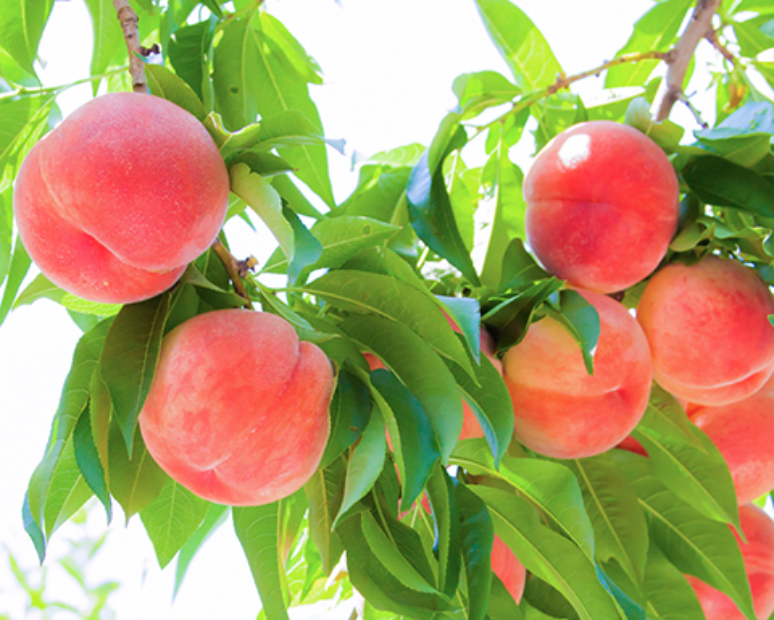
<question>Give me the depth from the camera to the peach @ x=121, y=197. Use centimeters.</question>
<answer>42.0 cm</answer>
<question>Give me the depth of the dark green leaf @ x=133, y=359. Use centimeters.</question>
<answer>44.9 cm</answer>
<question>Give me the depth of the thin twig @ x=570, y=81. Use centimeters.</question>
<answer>64.5 cm</answer>
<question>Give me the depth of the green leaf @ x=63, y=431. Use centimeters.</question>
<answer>46.5 cm</answer>
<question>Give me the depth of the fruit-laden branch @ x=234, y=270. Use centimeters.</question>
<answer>49.2 cm</answer>
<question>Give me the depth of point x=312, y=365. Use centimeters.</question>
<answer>45.5 cm</answer>
